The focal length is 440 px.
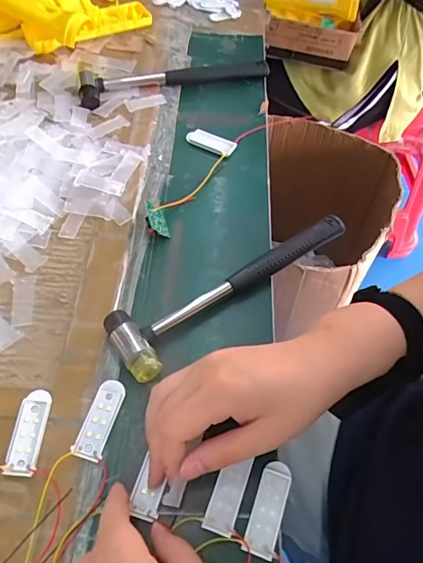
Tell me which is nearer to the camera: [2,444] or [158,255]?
[2,444]

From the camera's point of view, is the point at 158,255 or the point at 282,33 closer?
the point at 158,255

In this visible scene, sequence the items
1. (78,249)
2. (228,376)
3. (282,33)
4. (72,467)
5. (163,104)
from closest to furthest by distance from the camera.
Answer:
(228,376) → (72,467) → (78,249) → (163,104) → (282,33)

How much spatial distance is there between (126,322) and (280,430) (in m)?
0.147

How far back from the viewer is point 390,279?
132.2 centimetres

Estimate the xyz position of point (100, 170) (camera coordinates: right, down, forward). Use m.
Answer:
(-0.115, -0.116, 0.459)

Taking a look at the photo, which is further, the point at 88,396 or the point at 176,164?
the point at 176,164

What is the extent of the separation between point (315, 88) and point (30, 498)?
81.5 cm

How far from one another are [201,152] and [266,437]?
33.4 cm

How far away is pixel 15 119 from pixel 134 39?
0.699 ft

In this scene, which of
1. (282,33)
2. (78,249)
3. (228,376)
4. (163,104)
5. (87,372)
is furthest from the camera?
(282,33)

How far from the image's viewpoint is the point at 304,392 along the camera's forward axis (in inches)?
10.88

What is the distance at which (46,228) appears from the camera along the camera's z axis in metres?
0.424

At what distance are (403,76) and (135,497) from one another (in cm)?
84.0

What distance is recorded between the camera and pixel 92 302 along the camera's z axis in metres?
0.384

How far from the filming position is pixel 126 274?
405 mm

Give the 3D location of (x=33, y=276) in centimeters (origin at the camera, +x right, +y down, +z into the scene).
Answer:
(-15.8, -0.4, 39.8)

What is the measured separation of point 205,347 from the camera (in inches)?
14.76

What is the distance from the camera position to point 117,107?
1.712ft

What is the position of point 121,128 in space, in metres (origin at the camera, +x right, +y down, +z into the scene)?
(-0.102, -0.174, 0.502)

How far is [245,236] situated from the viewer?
1.407 ft

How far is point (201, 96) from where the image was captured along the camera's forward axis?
0.548 meters

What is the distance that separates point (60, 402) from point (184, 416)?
119 millimetres
